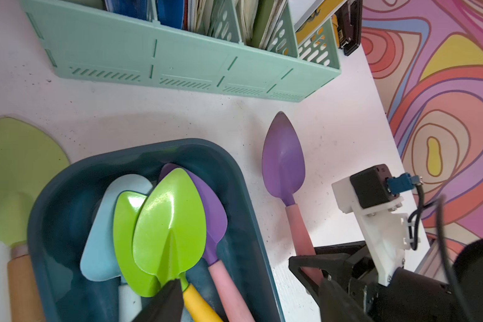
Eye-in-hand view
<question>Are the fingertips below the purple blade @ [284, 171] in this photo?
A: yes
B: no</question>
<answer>A</answer>
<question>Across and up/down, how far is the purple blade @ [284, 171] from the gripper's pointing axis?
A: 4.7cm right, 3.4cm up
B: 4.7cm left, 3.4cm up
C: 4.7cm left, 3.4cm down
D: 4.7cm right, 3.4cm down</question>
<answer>D</answer>
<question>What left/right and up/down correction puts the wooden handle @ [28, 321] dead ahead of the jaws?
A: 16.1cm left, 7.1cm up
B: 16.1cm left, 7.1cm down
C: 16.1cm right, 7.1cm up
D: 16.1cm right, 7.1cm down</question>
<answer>B</answer>
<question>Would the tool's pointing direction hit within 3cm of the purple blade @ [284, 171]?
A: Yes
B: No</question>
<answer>B</answer>
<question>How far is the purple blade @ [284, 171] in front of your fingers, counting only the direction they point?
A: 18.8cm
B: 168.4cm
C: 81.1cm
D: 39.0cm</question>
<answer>A</answer>
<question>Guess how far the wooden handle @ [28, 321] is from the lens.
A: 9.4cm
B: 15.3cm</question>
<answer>B</answer>
